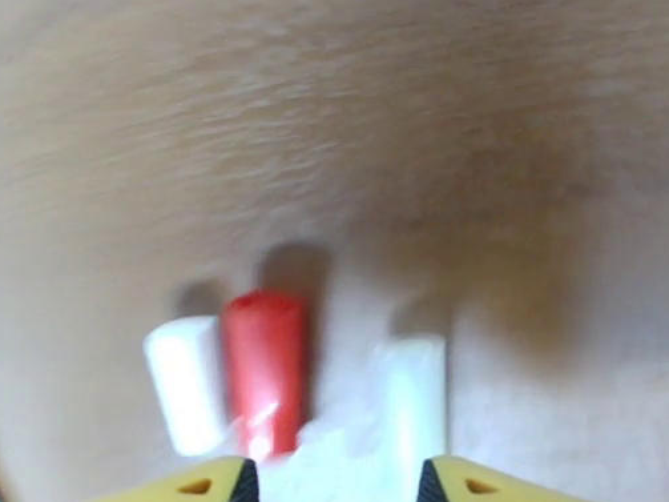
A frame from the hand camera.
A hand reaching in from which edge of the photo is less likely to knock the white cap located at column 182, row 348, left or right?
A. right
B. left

A

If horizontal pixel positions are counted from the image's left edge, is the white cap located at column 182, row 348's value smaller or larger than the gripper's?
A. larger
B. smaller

B

